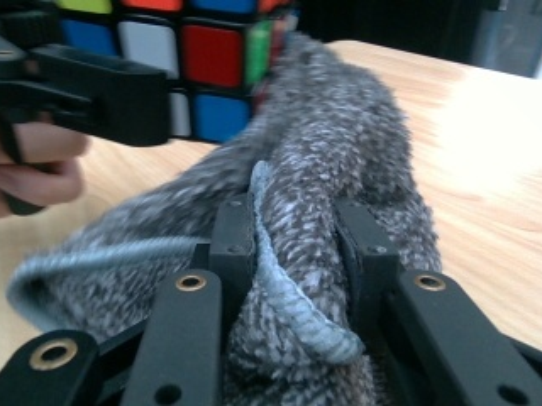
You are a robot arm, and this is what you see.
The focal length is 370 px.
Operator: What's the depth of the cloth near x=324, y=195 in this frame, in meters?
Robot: Around 0.094 meters
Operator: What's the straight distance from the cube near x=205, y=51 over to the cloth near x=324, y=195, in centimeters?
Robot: Around 4.7 centimeters
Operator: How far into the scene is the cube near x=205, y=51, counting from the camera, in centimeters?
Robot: Around 9.2 centimeters
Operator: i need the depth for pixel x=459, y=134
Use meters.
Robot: Around 0.337 meters
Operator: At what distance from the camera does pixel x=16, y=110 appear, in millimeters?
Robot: Around 106 millimeters
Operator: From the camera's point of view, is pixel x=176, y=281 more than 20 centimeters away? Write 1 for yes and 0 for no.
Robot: 0
